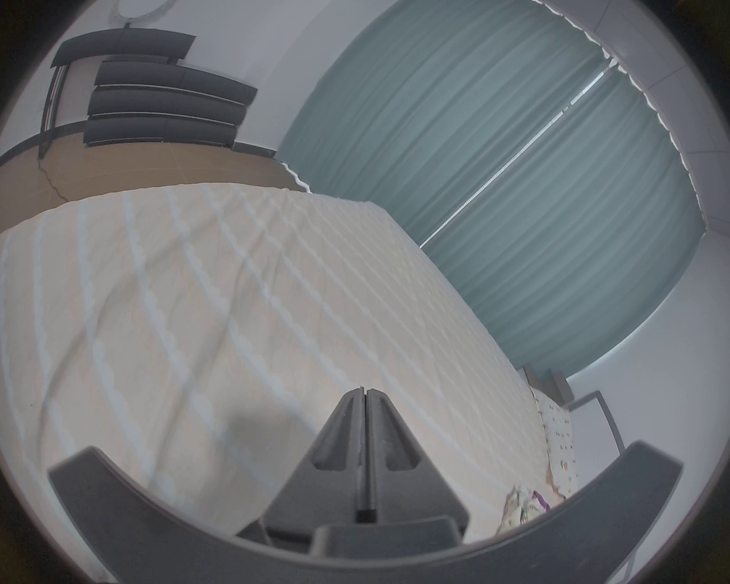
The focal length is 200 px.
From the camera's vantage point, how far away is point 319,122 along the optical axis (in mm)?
1334

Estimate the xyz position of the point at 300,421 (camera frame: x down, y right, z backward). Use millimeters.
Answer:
(144, -70, -189)

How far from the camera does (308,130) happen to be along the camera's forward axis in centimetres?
139.9

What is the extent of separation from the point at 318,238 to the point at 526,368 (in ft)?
6.05

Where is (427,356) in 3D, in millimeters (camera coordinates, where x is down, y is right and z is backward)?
(152, 150, -438)

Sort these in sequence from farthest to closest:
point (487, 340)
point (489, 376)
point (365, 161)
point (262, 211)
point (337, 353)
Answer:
point (365, 161) > point (487, 340) > point (489, 376) > point (262, 211) > point (337, 353)

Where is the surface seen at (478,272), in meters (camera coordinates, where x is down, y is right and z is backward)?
(-0.130, 0.791, -1.252)

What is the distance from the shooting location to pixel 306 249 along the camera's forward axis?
0.39m

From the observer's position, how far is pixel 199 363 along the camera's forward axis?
0.514 ft

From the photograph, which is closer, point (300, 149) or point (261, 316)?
point (261, 316)

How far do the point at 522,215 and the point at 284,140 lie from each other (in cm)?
208.6

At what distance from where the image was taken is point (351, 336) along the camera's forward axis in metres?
0.33

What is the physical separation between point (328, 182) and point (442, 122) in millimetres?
975

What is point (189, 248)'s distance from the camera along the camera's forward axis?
0.699 ft

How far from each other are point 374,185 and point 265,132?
47.36 inches

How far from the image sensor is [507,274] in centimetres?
116.7

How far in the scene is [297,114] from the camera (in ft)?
4.53

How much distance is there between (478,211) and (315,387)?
136.2cm

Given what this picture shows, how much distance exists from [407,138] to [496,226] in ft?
2.78

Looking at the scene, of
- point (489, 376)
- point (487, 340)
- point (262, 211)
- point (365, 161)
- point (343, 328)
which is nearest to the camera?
point (343, 328)

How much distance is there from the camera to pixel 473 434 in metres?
0.36

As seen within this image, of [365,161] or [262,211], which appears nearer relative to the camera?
[262,211]

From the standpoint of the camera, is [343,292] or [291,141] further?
[291,141]
